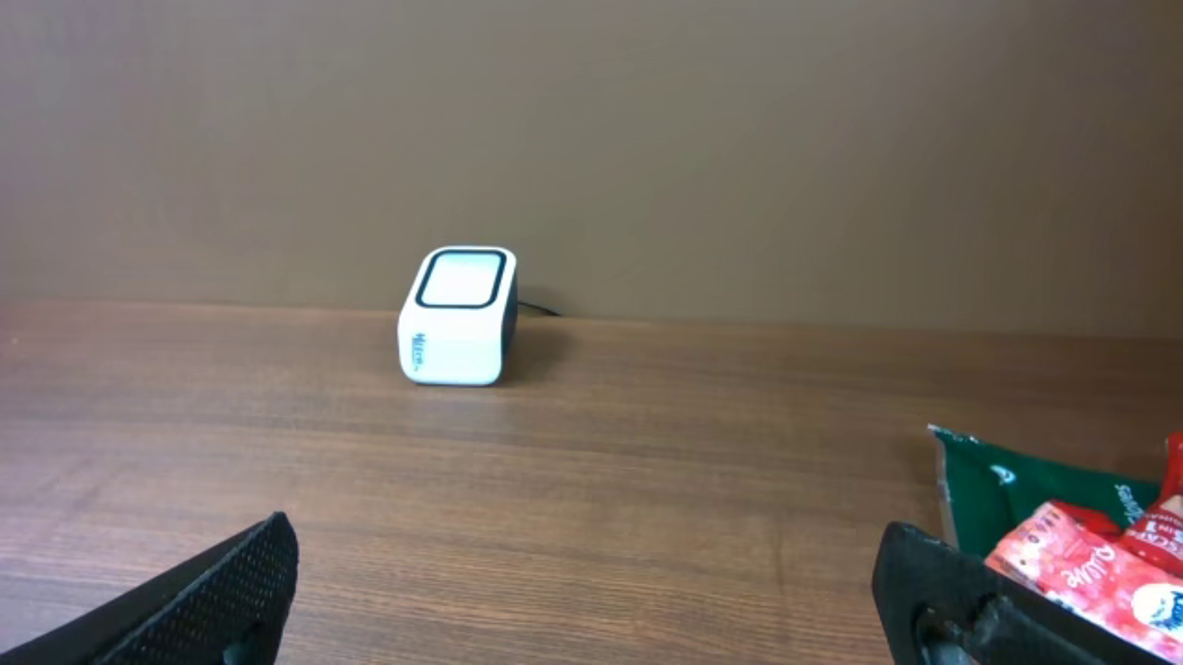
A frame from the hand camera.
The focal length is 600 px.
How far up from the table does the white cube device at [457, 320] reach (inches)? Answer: I'd say 3.3 inches.
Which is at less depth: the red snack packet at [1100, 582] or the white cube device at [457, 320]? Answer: Pretty sure it's the red snack packet.
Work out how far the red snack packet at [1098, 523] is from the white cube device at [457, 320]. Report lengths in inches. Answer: Approximately 17.6 inches.
